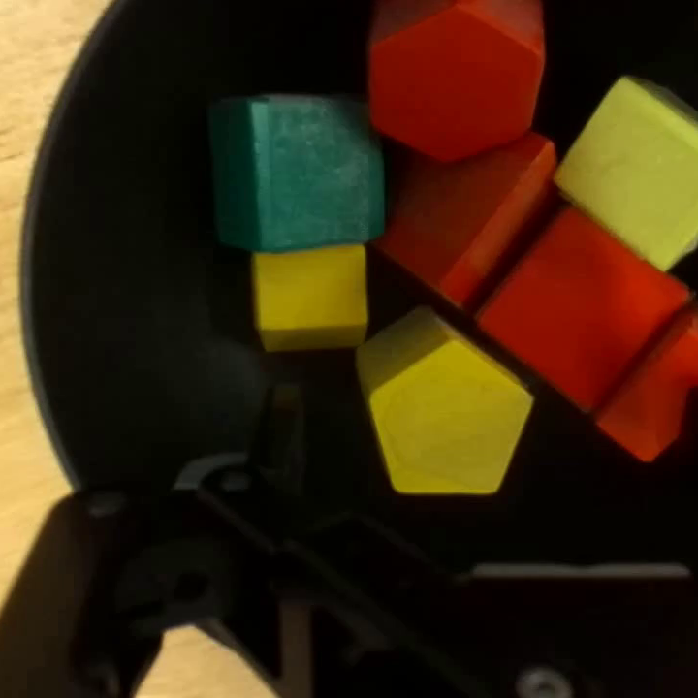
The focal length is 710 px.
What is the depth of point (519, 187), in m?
0.158
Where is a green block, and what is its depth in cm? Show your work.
Location: (297, 146)
Opposite edges: (214, 178), (383, 165)
Span in the image = sqrt((383 - 214)^2 + (178 - 165)^2) = 169 px
Physical span: about 3.9 cm
Distance from the camera = focal length * physical span / span in the image = 710 * 3.9 / 169 = 16.4 cm
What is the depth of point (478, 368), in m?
0.162
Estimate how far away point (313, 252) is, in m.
0.170
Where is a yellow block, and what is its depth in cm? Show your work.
Location: (448, 400)
Opposite edges: (422, 309), (477, 494)
Span in the image = sqrt((477 - 422)^2 + (494 - 309)^2) = 193 px
Physical span: about 4.8 cm
Distance from the camera = focal length * physical span / span in the image = 710 * 4.8 / 193 = 17.7 cm
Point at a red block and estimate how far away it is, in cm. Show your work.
Location: (577, 311)
Opposite edges: (533, 369), (628, 250)
Span in the image = sqrt((628 - 533)^2 + (369 - 250)^2) = 152 px
Physical span: about 3.5 cm
Distance from the camera = focal length * physical span / span in the image = 710 * 3.5 / 152 = 16.3 cm
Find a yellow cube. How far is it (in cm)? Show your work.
Location: (310, 282)
Opposite edges: (255, 302), (367, 295)
Span in the image = sqrt((367 - 255)^2 + (302 - 295)^2) = 112 px
Physical span: about 2.7 cm
Distance from the camera = focal length * physical span / span in the image = 710 * 2.7 / 112 = 17.1 cm
